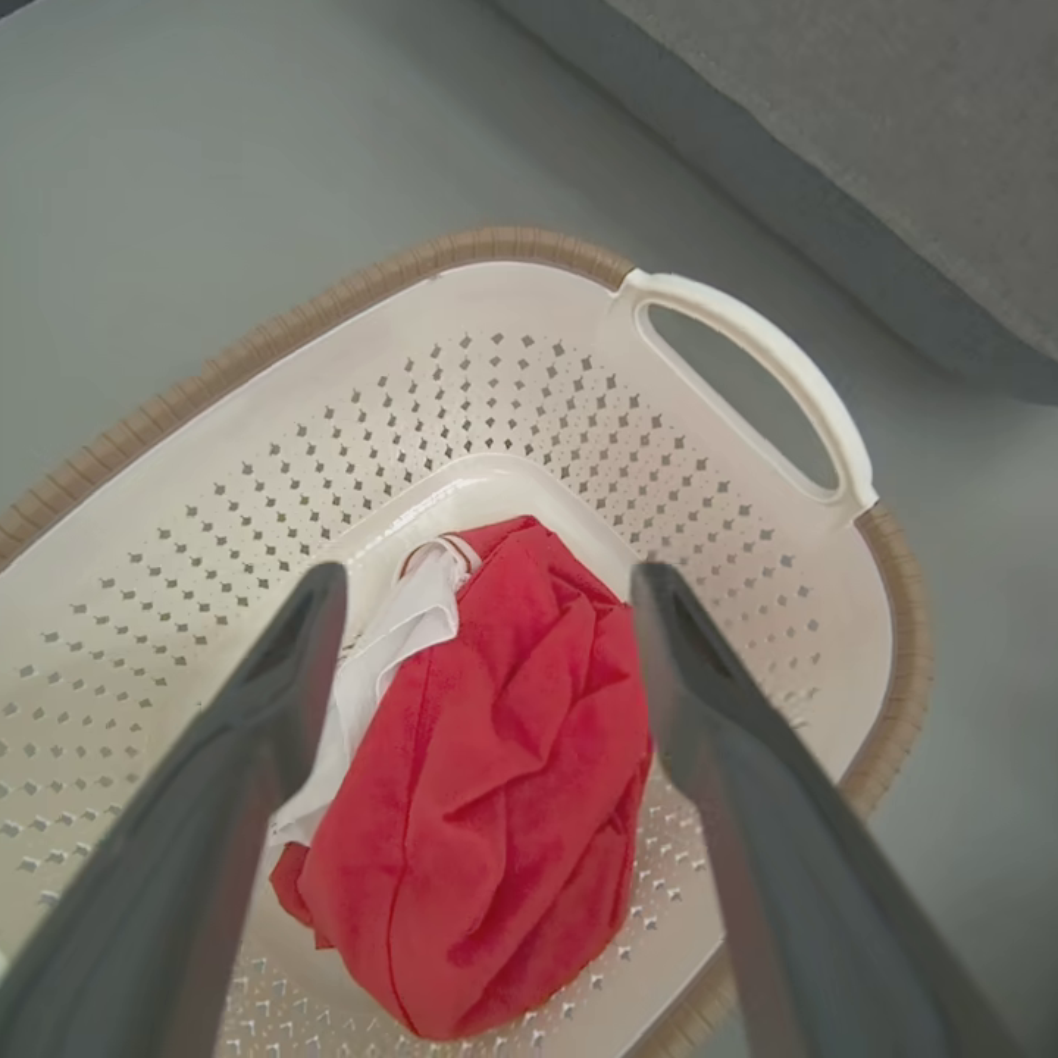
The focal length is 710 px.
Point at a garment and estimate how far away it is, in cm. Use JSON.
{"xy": [460, 879], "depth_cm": 23.0}
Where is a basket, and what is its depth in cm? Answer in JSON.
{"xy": [466, 394], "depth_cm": 31.6}
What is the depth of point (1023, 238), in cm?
27.6
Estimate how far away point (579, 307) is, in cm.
26.9
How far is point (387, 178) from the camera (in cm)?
42.7
